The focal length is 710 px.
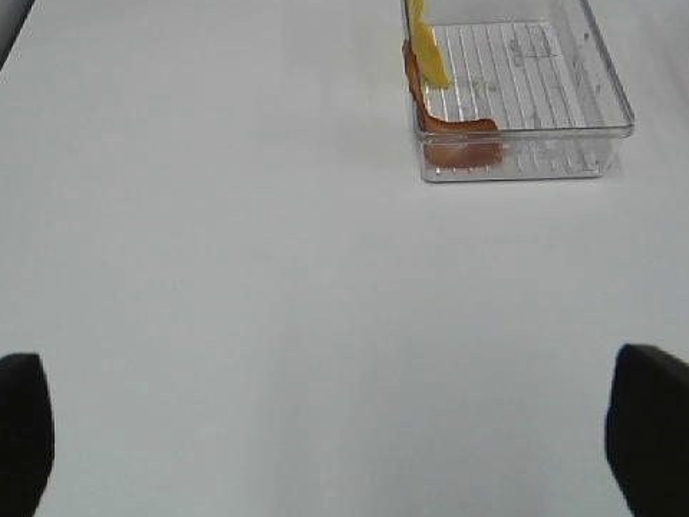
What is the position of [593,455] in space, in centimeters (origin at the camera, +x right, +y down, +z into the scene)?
(12.2, 9.6, 36.0)

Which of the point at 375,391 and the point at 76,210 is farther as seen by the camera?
the point at 76,210

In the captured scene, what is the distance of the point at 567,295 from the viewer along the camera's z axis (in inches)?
16.37

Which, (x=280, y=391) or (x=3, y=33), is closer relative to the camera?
(x=280, y=391)

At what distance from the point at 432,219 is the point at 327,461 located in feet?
0.55

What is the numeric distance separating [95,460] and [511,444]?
0.683 ft

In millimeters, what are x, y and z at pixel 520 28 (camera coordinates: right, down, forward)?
(142, -186, 567)

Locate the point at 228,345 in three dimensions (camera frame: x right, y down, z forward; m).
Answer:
(-0.065, 0.048, 0.399)

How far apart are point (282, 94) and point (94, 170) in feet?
0.48

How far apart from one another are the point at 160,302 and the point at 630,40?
16.17 inches

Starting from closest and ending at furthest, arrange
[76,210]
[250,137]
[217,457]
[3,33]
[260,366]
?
[217,457] → [260,366] → [76,210] → [250,137] → [3,33]

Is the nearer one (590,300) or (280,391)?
(280,391)

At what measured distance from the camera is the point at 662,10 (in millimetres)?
577

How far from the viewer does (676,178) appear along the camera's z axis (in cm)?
46.9

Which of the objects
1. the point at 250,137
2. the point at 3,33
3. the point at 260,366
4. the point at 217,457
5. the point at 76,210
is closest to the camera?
the point at 217,457

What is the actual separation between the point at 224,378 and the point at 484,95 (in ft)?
0.93

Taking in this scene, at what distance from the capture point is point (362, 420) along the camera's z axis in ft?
1.22

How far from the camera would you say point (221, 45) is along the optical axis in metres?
0.56

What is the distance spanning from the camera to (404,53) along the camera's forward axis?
529 millimetres

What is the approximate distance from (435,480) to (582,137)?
0.22 m

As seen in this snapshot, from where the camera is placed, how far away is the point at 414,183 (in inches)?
18.53

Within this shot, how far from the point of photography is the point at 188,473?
358 mm

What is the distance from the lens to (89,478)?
1.171 ft
